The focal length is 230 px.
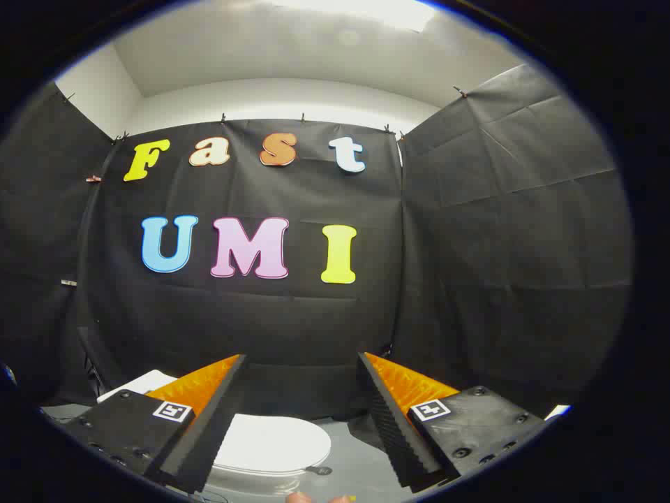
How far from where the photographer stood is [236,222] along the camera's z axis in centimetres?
94.8

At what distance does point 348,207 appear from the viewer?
107.9 cm

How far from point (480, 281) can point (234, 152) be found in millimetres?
1290

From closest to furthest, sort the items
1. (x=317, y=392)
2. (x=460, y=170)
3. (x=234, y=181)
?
(x=460, y=170), (x=317, y=392), (x=234, y=181)

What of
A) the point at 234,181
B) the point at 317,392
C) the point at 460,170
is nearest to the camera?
the point at 460,170

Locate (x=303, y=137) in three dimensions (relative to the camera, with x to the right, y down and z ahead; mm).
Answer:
(-151, -728, 1114)

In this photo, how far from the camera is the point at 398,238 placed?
3.590ft

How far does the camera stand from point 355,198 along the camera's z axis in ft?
3.600

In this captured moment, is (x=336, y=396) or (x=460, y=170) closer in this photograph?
(x=460, y=170)

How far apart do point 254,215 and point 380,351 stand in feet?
3.075

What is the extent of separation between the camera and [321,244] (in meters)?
1.009

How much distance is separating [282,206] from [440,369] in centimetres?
106.4

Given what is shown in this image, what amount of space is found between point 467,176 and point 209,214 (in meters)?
1.125

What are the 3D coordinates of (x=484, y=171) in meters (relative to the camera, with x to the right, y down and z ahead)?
(0.563, -0.341, 0.666)

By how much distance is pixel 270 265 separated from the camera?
943mm

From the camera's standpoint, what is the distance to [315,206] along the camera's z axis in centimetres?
104.3

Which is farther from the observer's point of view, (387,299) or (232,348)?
(387,299)

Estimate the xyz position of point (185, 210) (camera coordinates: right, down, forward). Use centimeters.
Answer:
(-70.0, -23.3, 90.1)

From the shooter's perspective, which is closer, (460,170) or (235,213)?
(460,170)

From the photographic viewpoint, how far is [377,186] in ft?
3.685

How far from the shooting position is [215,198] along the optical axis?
3.111ft

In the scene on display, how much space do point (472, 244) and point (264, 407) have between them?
3.942 feet

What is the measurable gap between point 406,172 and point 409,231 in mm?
372
